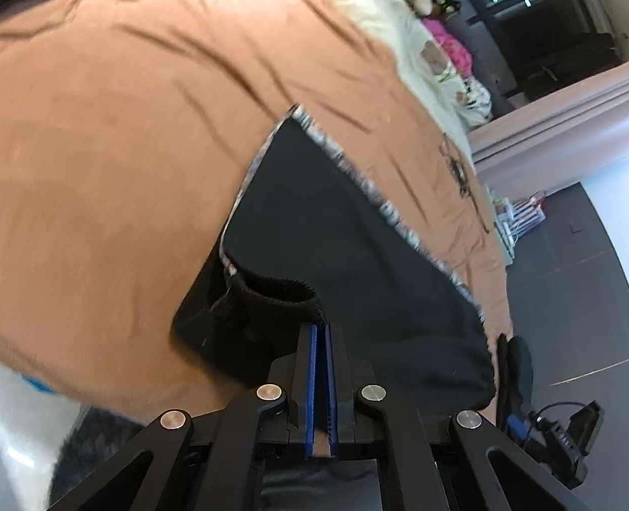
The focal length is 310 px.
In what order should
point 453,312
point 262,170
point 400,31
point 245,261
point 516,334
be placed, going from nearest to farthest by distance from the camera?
point 245,261, point 262,170, point 453,312, point 400,31, point 516,334

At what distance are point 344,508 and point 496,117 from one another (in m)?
2.091

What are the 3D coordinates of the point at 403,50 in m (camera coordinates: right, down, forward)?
(0.335, -0.772, 0.940)

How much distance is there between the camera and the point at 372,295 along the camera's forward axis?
0.298 m

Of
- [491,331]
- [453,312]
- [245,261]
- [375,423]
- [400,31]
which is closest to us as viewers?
[375,423]

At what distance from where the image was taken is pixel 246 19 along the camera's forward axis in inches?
13.84

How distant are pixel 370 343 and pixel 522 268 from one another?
6.163 ft

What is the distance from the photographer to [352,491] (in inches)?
7.62

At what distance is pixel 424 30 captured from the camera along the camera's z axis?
124.9 centimetres

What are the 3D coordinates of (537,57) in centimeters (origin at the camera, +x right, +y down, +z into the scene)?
(182.3, -160.2, 161.2)

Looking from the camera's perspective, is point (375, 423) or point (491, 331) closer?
point (375, 423)

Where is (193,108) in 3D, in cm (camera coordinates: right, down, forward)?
(-10.7, -12.9, 23.3)

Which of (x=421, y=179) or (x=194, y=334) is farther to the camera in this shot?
(x=421, y=179)

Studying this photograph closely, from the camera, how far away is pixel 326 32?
0.526m

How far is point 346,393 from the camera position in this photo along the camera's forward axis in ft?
0.262

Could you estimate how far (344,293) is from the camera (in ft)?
0.899

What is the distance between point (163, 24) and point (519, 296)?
6.632ft

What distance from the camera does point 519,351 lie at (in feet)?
2.105

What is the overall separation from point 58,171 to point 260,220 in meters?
0.158

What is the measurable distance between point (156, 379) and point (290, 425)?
0.378 ft

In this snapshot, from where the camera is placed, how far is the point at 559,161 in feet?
4.678

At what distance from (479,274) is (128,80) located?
812 millimetres

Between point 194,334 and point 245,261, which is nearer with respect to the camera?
point 194,334
